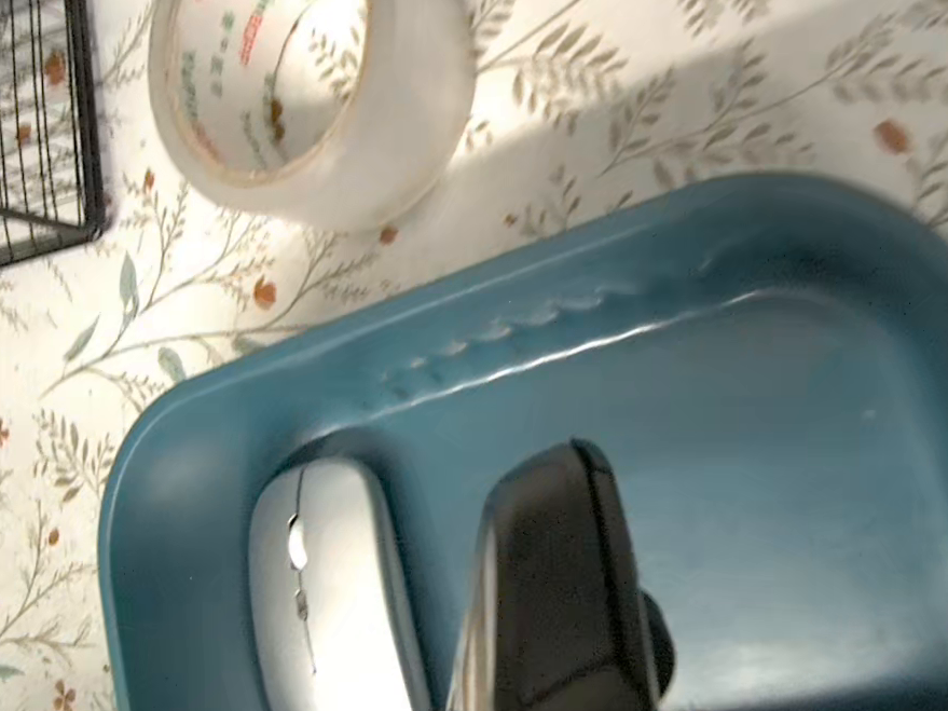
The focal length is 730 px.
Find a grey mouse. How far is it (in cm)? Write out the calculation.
Position in the image: (338, 653)
Edge pixels: (257, 651), (410, 618)
Size in pixels = sqrt((410 - 257)^2 + (651 - 618)^2) = 157 px
Actual size: about 5.2 cm
Distance from the camera = focal length * actual size / size in pixels = 730 * 5.2 / 157 = 24.2 cm
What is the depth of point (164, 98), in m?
0.231
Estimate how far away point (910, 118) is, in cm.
19.4
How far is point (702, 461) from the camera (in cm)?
21.1
